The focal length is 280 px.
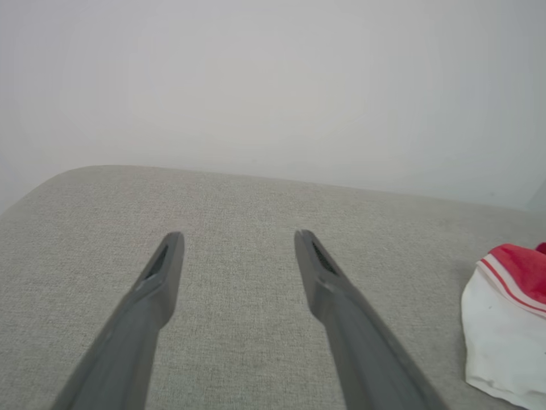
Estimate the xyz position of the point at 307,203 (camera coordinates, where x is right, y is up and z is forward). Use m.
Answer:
(0.045, 0.003, 0.375)

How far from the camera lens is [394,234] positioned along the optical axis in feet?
1.105

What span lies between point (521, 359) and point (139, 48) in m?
0.630

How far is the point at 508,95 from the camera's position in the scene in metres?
0.578

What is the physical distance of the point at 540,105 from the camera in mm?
596

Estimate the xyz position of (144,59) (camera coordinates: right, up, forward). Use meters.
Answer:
(-0.233, 0.265, 0.479)

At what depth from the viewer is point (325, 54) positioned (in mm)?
502

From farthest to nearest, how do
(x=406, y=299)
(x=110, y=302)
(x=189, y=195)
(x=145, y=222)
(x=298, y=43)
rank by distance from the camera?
(x=298, y=43) → (x=189, y=195) → (x=145, y=222) → (x=406, y=299) → (x=110, y=302)

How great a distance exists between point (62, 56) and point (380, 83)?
1.948 feet

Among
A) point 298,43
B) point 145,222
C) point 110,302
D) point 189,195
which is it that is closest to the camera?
point 110,302

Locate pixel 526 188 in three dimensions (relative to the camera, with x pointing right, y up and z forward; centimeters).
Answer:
(59.9, 3.9, 71.3)

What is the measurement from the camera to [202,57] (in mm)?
485

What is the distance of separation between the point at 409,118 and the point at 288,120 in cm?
24.1

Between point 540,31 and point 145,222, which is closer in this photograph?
point 145,222

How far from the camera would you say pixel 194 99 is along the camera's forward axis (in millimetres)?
526

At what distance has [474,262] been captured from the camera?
12.38 inches

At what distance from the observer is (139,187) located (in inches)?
14.31

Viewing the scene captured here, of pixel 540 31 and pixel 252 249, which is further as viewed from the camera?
pixel 540 31

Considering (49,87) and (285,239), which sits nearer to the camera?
(285,239)

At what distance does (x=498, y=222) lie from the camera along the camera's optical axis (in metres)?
0.395

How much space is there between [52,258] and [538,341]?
421mm

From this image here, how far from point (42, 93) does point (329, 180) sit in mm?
623

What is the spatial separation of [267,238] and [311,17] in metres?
0.392
